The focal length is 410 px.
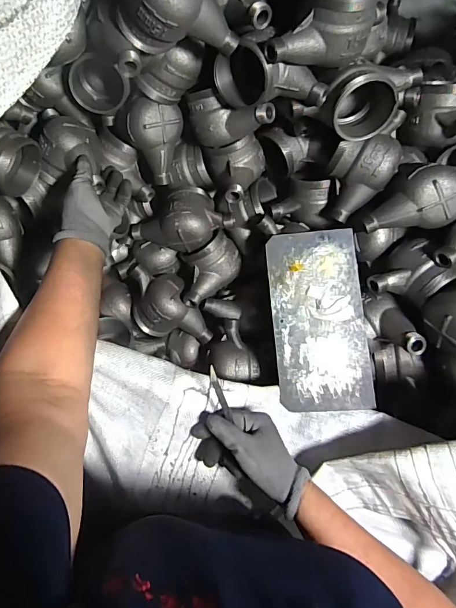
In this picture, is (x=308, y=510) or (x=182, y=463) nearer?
(x=308, y=510)

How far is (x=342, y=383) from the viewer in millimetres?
583

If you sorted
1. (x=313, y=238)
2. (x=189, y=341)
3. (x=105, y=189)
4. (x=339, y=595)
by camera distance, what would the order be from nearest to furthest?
(x=339, y=595)
(x=105, y=189)
(x=313, y=238)
(x=189, y=341)

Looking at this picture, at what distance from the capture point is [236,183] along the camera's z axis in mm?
568

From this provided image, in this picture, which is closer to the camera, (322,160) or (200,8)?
(200,8)

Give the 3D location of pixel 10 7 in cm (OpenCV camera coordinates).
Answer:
(-16.1, -22.0, 26.1)

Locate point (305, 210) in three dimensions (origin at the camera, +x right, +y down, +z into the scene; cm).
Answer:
(11.4, -14.5, 61.7)

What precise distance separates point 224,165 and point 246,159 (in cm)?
3.4

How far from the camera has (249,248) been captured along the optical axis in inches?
25.43

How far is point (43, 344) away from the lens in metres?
0.368

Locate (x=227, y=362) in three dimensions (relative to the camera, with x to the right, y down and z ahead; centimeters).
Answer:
(-0.4, 8.1, 62.6)

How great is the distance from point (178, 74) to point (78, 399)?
404mm

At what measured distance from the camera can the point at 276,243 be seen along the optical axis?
1.906 ft

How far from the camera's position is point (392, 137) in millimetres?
554

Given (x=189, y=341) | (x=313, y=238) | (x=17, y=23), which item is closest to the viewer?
(x=17, y=23)

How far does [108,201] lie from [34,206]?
0.385 ft

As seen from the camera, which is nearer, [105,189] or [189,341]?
[105,189]

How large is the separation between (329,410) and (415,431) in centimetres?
10.3

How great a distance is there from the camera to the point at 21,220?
0.562 m

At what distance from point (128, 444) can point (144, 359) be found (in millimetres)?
101

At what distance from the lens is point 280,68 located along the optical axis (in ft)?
1.500

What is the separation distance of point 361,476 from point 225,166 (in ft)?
1.438

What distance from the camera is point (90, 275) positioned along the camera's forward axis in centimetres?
43.2
